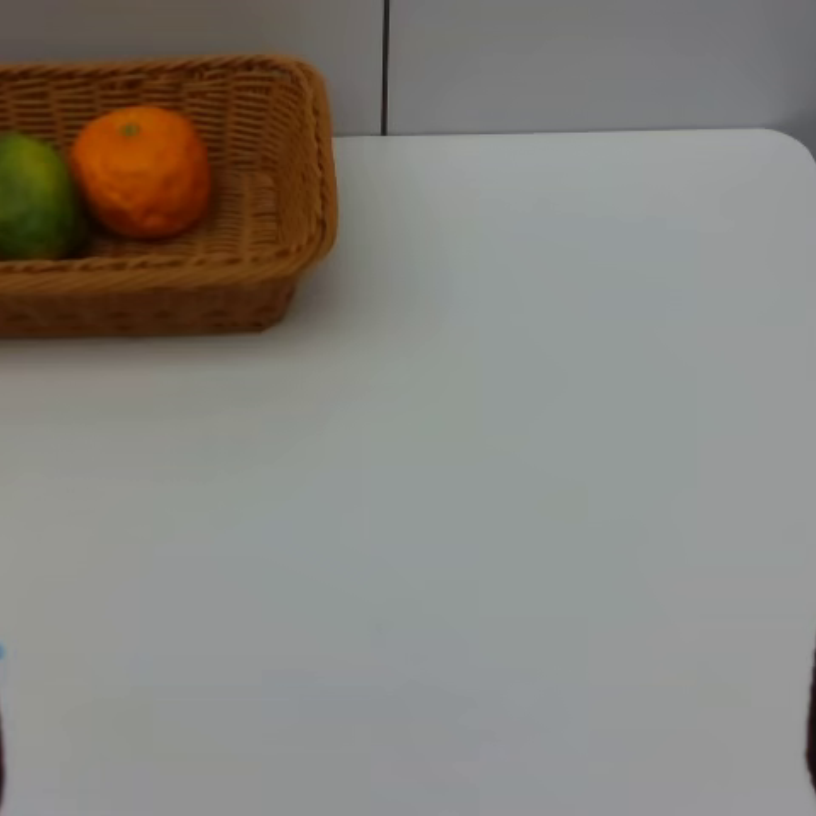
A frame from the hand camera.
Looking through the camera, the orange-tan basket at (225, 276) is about 47.4cm away.
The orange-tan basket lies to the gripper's left.
